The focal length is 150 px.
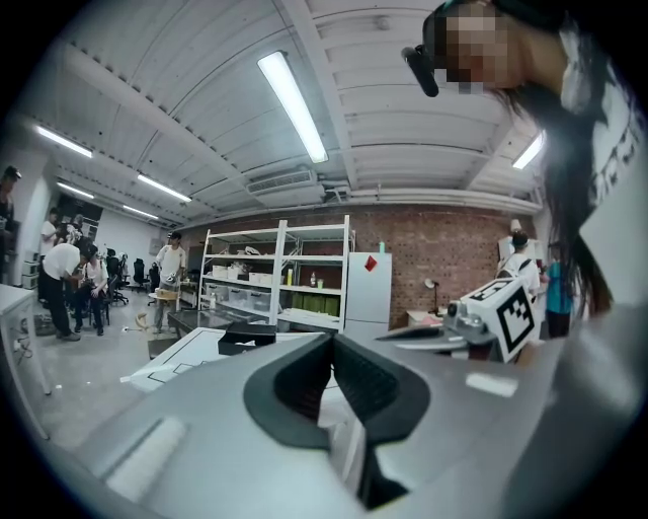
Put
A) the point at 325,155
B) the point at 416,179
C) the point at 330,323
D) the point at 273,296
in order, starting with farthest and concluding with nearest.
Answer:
the point at 416,179 > the point at 273,296 > the point at 330,323 > the point at 325,155

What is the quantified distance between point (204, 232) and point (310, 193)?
381.3cm

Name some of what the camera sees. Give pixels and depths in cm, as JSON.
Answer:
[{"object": "box", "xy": [247, 336], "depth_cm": 65.3}]

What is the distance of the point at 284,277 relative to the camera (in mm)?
2500

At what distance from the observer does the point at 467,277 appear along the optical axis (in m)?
1.981

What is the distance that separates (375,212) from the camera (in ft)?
8.497

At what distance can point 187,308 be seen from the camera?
10.539ft

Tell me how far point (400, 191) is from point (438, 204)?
0.895 metres

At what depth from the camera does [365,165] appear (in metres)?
2.178

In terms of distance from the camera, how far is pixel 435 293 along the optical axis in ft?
6.694

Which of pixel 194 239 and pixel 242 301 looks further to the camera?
pixel 194 239

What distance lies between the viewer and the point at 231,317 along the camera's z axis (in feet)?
4.828

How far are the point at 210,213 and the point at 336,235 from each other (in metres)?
4.226

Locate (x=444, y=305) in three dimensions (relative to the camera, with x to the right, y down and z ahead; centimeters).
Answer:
(188.4, 74.9, 202.2)

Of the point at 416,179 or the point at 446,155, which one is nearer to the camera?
the point at 446,155

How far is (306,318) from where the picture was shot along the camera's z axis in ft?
6.442

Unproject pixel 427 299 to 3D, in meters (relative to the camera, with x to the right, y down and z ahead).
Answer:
(1.599, 0.648, 2.119)

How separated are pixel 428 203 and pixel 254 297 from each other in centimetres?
321.9
